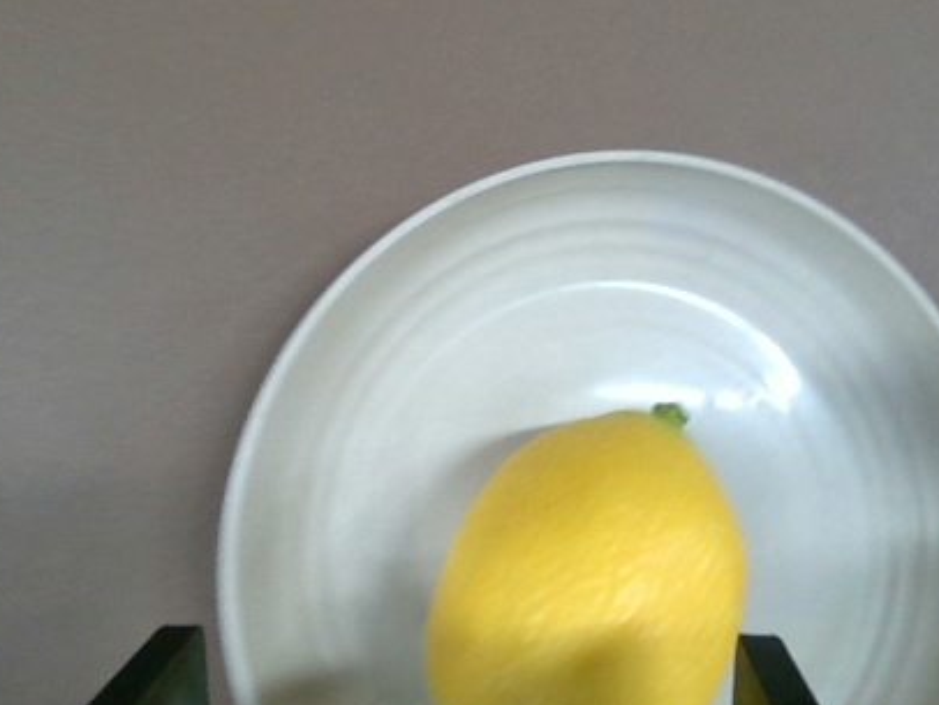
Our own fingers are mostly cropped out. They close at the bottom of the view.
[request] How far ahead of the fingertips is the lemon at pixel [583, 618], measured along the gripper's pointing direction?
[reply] 6 mm
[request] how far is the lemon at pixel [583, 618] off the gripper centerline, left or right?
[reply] 21 mm right
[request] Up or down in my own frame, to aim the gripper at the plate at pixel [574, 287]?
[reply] up
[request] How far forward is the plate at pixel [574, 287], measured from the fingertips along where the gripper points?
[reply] 77 mm
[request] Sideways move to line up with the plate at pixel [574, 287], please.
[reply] 22 mm right
